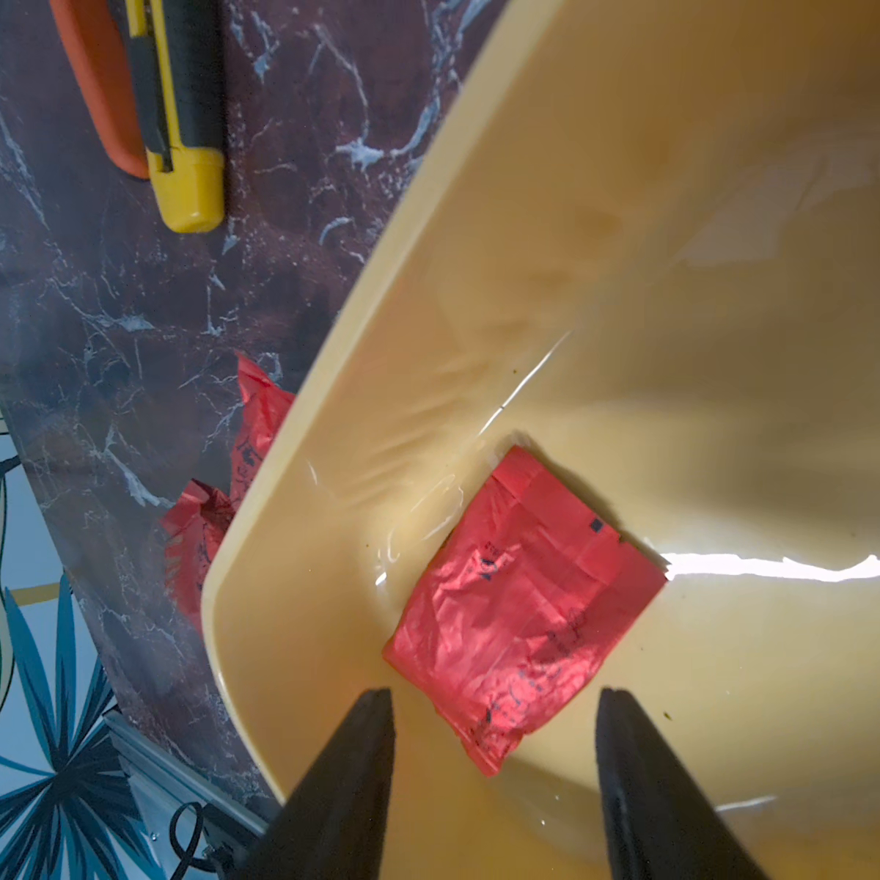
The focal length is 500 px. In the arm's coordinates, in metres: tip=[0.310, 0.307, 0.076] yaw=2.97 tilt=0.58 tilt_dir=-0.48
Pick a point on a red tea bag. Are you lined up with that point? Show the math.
Red tea bag: pixel (531, 594)
Going straight down, the gripper lands at: (588, 588)
Gap right in the image: about -0.015 m
Gap up in the image: about -0.005 m
Image right, in the arm's axes = (cos(yaw), sin(yaw)) = (cos(2.97), sin(2.97)) = (-0.985, 0.171)
Image up, in the arm's axes = (-sin(yaw), cos(yaw)) = (-0.171, -0.985)
Move = gap right * image right + gap up * image up = -0.015 * (-0.985, 0.171) + (-0.005) * (-0.171, -0.985) = (0.016, 0.002) m
New position = tip + move = (0.310, 0.307) + (0.016, 0.002) = (0.326, 0.309) m
Distance to move = sqrt(0.016^2 + 0.002^2) = 0.016 m
Lined up (within 0.02 m)? 0.016 < 0.02, so yes
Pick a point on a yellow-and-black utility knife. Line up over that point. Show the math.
Yellow-and-black utility knife: pixel (189, 99)
Going straight down, the gripper lands at: (588, 588)
Gap right in the image: about -0.150 m
Gap up in the image: about 0.128 m
Image right, in the arm's axes = (cos(yaw), sin(yaw)) = (cos(2.97), sin(2.97)) = (-0.985, 0.171)
Image up, in the arm's axes = (-sin(yaw), cos(yaw)) = (-0.171, -0.985)
Move = gap right * image right + gap up * image up = -0.150 * (-0.985, 0.171) + 0.128 * (-0.171, -0.985) = (0.126, -0.152) m
New position = tip + move = (0.310, 0.307) + (0.126, -0.152) = (0.436, 0.155) m
Distance to move = sqrt(0.126^2 + (-0.152)^2) = 0.197 m
Lined up to begin with (within 0.02 m)? 0.197 >= 0.02, so no
